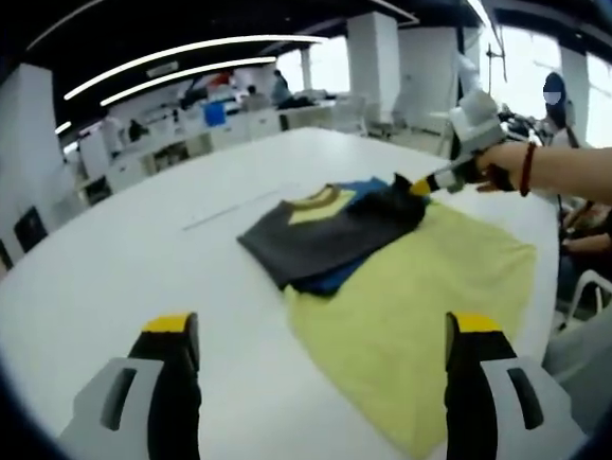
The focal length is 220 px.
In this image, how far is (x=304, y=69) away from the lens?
479.4 cm

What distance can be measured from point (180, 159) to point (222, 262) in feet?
15.376

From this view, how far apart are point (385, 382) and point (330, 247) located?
0.640ft

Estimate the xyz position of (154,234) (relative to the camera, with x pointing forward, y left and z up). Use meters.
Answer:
(0.414, 0.334, -0.014)

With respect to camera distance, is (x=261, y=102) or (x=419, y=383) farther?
(x=261, y=102)

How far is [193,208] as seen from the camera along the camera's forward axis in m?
0.486

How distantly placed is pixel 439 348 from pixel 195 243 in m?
0.396

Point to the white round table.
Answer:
(110, 279)

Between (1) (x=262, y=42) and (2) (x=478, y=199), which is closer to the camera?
(2) (x=478, y=199)

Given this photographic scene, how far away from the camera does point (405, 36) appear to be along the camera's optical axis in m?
3.070

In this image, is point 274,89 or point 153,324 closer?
point 153,324

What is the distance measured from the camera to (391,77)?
11.014ft

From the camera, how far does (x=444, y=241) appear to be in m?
0.299

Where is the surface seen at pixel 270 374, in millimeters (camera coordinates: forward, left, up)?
(182, 36, -138)

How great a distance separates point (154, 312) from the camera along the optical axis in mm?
247

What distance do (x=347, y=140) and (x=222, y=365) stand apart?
0.857 m

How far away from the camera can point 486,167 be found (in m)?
0.216

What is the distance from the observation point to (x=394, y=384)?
6.14 inches
